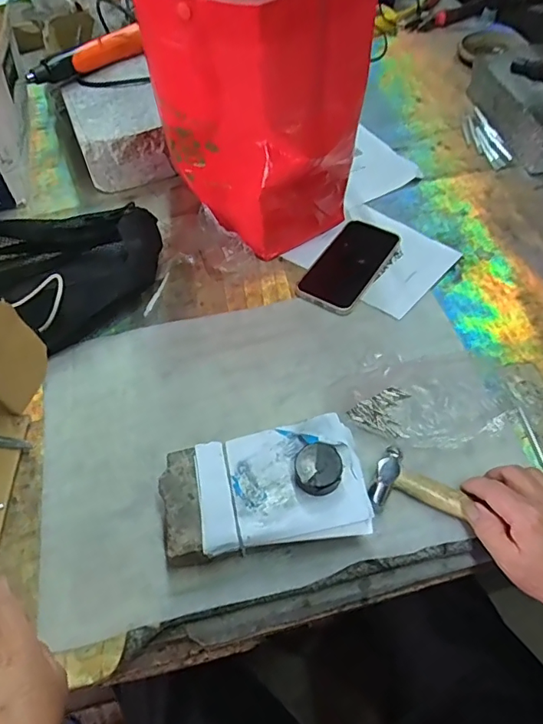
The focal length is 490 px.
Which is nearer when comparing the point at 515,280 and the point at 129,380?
the point at 129,380

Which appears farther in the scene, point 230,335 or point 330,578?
point 230,335

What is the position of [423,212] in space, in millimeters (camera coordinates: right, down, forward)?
(201, -198, 654)

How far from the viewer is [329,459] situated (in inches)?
15.71

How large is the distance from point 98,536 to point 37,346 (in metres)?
0.185

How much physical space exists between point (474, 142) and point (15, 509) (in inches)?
29.80

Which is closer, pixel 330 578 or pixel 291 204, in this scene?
pixel 330 578

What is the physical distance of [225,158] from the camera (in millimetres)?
553

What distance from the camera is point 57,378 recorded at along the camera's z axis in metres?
0.518

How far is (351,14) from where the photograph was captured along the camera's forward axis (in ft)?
1.389

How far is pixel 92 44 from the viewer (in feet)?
2.236

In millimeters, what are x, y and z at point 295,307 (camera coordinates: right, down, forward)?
(27, -61, 561)

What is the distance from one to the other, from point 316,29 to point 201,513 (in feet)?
1.348

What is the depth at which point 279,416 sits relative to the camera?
49.2cm

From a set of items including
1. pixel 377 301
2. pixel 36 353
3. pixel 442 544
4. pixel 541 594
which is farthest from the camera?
pixel 377 301

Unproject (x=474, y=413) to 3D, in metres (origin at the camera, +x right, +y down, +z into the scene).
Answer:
(0.195, 0.050, 0.476)

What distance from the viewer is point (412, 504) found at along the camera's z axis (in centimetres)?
43.4

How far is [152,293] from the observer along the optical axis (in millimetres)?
585

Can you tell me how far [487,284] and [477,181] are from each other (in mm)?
182

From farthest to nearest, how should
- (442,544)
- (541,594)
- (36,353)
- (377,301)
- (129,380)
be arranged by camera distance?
1. (377,301)
2. (129,380)
3. (36,353)
4. (442,544)
5. (541,594)

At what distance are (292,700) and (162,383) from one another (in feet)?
1.993

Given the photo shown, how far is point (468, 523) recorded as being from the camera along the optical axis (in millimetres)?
414

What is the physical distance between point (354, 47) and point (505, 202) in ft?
1.020
